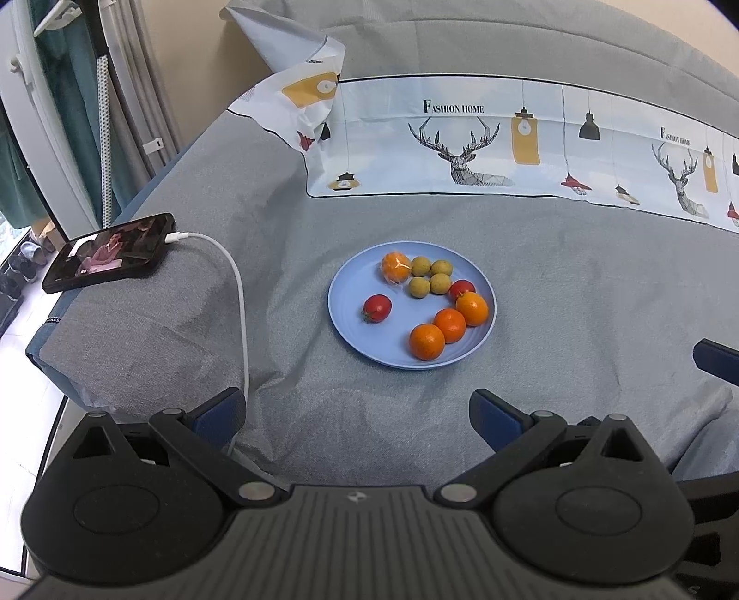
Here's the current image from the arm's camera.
**Question:** How much farther into the scene does the surface at (320,406) lie than the surface at (206,447) in cm?
**Answer:** 24.1 centimeters

**Question:** i need the depth for the surface at (423,183)
(Unit: cm)
**Answer:** 59.5 centimeters

**Question:** What distance separates the surface at (511,77) from the camera in cm?
**Answer:** 53.0 centimeters

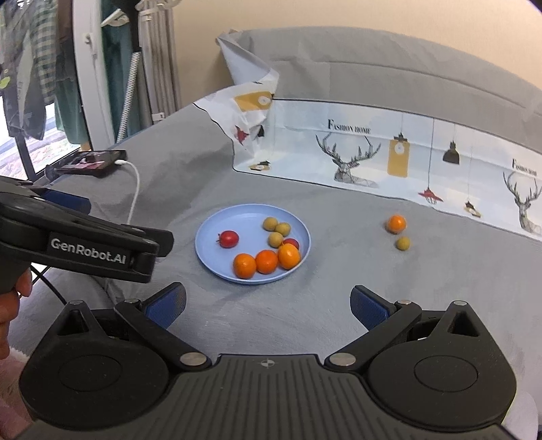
**Question:** How much farther into the scene does the surface at (299,124) lie than the surface at (64,200) in cm?
**Answer:** 54.0 centimeters

**Question:** i need the depth for the surface at (264,44)
(Unit: cm)
**Answer:** 63.6 centimeters

**Question:** What distance separates the surface at (157,220) from the camera in cm?
**Answer:** 44.0 centimeters

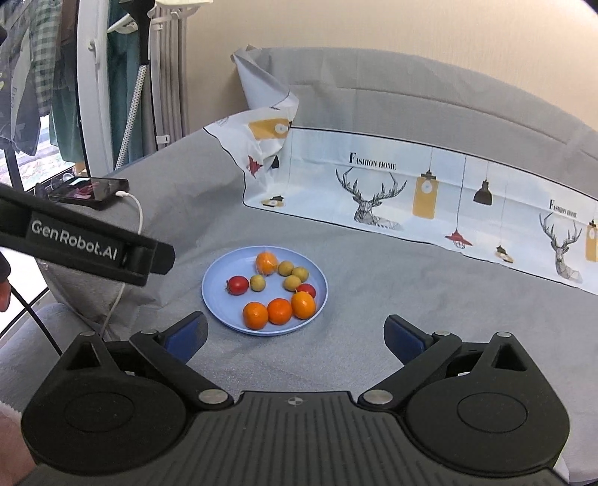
**Question:** How much farther into the scene does the surface at (413,163) lie than the surface at (415,260) in cm?
**Answer:** 11.7 centimeters

**Question:** i need the depth for the surface at (345,71)
(Unit: cm)
**Answer:** 62.2 centimeters

**Question:** What distance separates the surface at (510,356) from the camera in cm?
**Answer:** 6.8 centimeters

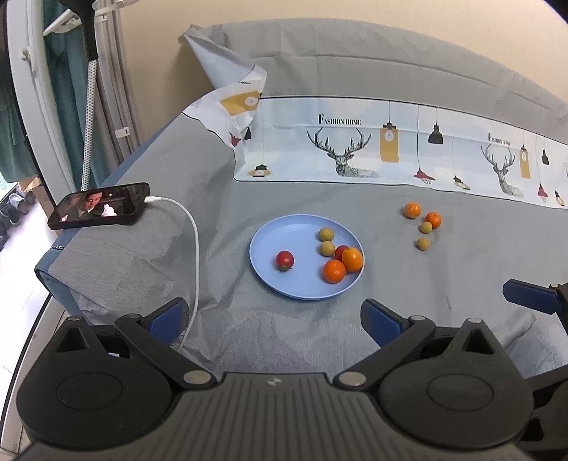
**Question:** How much farther into the scene does the surface at (287,67) lie than the surface at (63,288) in cm?
**Answer:** 40.2 centimeters

**Question:** i need the depth for the surface at (147,311)
(Unit: cm)
**Answer:** 25.5 centimeters

**Question:** What distance separates the surface at (309,116) from the camera in cm?
**Answer:** 69.4 centimeters

